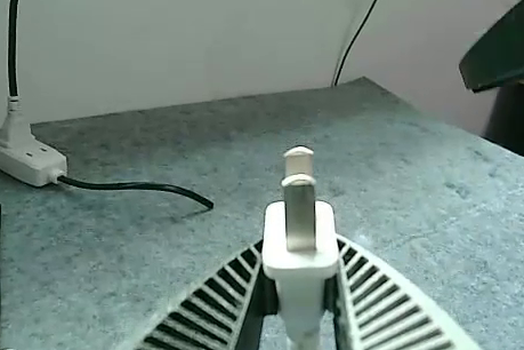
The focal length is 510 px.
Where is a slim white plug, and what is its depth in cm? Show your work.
Location: (299, 235)
Edge pixels: (263, 262), (337, 262)
Apparent span = 337 − 263 = 74 px
True span ≈ 1.6 cm
Depth = focal length × true span / apparent span = 510 × 1.6 / 74 = 11.0 cm
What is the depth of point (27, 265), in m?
0.332
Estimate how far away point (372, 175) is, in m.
0.575
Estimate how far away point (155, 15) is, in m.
0.530
